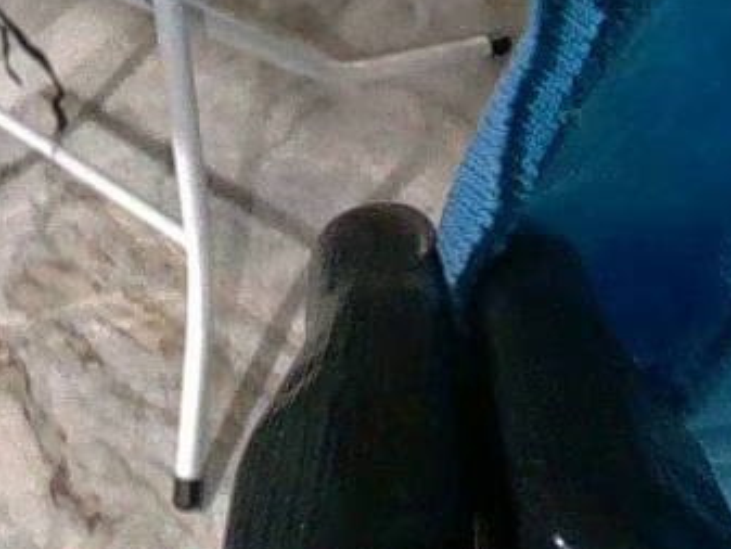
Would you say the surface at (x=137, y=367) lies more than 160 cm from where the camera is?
no
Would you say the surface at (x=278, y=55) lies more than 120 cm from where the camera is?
no
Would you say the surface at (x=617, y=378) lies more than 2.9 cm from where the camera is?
yes
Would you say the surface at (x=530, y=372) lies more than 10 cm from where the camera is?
no
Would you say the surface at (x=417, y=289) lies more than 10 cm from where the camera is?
no
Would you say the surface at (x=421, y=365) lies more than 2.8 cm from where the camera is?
yes
